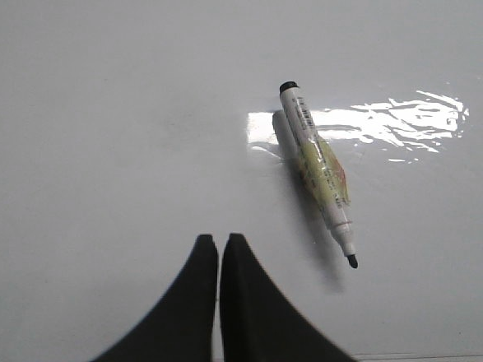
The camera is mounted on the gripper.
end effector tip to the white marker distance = 16.0cm.
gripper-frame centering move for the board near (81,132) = Left: 10.0cm, down: 2.3cm.
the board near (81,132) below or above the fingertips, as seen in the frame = Above.
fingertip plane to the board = 19.0cm.
